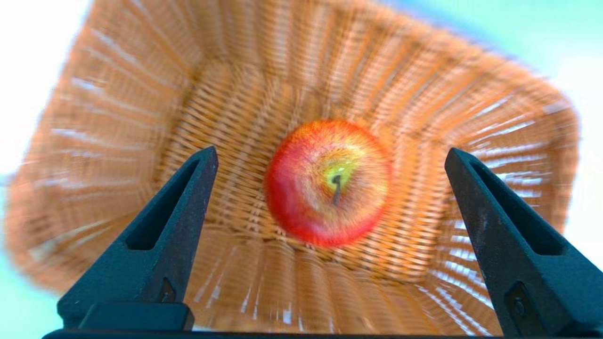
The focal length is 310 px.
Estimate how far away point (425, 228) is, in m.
0.255
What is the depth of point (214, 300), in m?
0.162
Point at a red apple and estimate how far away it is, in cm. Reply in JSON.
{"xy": [330, 167], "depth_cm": 17.9}
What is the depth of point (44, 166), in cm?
14.8
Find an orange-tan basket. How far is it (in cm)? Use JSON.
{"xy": [195, 74], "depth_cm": 23.5}
